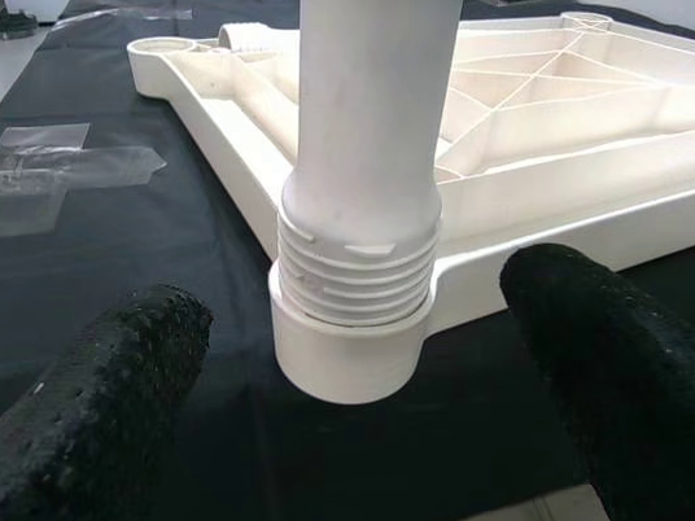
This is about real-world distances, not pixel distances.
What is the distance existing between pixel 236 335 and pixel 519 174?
0.145 meters

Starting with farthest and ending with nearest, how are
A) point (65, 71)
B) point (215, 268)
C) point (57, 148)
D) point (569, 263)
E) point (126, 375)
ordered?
point (65, 71), point (57, 148), point (215, 268), point (569, 263), point (126, 375)

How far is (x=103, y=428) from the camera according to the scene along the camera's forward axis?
6.0cm

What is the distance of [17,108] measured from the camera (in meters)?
0.453

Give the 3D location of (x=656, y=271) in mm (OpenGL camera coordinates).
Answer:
(148, -5, -259)

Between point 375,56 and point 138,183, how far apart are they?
27.6 centimetres

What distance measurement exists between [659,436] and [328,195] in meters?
0.099

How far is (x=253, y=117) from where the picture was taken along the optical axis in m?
0.384

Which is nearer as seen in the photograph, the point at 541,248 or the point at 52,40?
the point at 541,248

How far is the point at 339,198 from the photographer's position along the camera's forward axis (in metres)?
0.144

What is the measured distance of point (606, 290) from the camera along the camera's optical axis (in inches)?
3.16

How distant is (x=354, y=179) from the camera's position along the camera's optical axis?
139mm

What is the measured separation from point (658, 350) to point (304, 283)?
112 millimetres

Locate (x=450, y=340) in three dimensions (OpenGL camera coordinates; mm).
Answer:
(45, -35, -235)

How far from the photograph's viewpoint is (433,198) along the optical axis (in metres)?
0.154

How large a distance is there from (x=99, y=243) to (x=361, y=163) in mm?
215

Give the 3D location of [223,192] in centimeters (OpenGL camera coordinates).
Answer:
(-8.2, 4.5, -34.3)

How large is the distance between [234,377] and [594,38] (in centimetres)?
46.7

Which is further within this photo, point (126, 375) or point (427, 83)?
point (427, 83)

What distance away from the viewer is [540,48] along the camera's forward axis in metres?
0.480

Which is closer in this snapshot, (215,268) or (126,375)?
(126,375)

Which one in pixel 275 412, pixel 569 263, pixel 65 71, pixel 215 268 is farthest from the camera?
pixel 65 71

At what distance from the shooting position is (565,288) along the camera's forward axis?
87 millimetres
